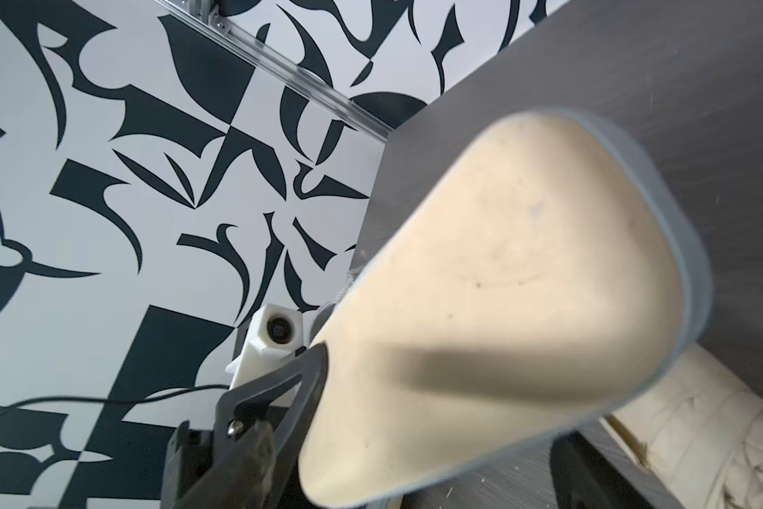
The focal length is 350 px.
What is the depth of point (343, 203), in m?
0.767
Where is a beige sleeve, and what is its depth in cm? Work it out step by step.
Position in the image: (731, 457)
Opposite edges: (670, 490), (762, 400)
Apparent size = √((762 − 670)² + (490 − 400)²) = 129 px
Physical size ≈ 5.3 cm
Depth = focal length × physical size / apparent size = 350 × 5.3 / 129 = 14.4 cm
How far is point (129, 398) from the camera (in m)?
0.543
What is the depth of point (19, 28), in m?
0.514
